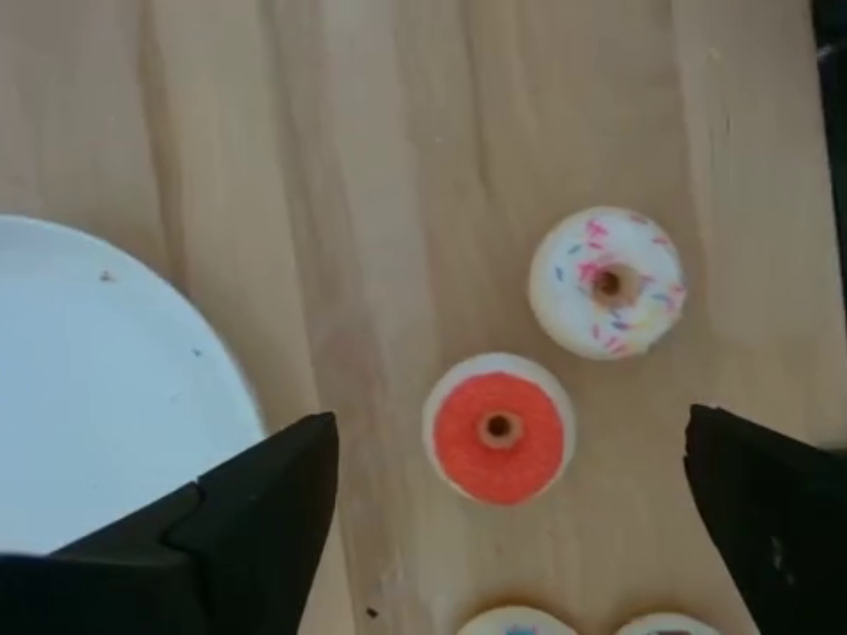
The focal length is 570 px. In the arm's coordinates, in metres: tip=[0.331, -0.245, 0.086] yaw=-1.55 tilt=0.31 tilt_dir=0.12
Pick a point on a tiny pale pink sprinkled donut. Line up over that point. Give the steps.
Tiny pale pink sprinkled donut: pixel (607, 284)
Spot straight below the gripper: (495, 376)
Gap right in the image ≈ 0.036 m
Gap up in the image ≈ 0.028 m
Image right, in the arm's axes = (cos(yaw), sin(yaw)) = (cos(-1.55), sin(-1.55)) = (0.021, -1.000)
Image up, in the arm's axes = (-sin(yaw), cos(yaw)) = (1.000, 0.021)
Move = gap right × image right + gap up × image up = 0.036 × (0.021, -1.000) + 0.028 × (1.000, 0.021) = (0.029, -0.035) m
New position = tip + move = (0.331, -0.245) + (0.029, -0.035) = (0.360, -0.280) m
Length of the move = √(0.029² + (-0.035)²) = 0.045 m
Lined up to begin with (within 0.02 m)? 0.045 ≥ 0.02, so no
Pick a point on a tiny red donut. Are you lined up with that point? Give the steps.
Tiny red donut: pixel (500, 429)
Spot straight below the gripper: (495, 376)
Gap right in the image ≈ 0.002 m
Gap up in the image ≈ -0.017 m
Image right, in the arm's axes = (cos(yaw), sin(yaw)) = (cos(-1.55), sin(-1.55)) = (0.021, -1.000)
Image up, in the arm's axes = (-sin(yaw), cos(yaw)) = (1.000, 0.021)
Move = gap right × image right + gap up × image up = 0.002 × (0.021, -1.000) + (-0.017) × (1.000, 0.021) = (-0.017, -0.002) m
New position = tip + move = (0.331, -0.245) + (-0.017, -0.002) = (0.314, -0.247) m
Length of the move = √((-0.017)² + (-0.002)²) = 0.017 m
Lined up (within 0.02 m)? 0.017 < 0.02, so yes
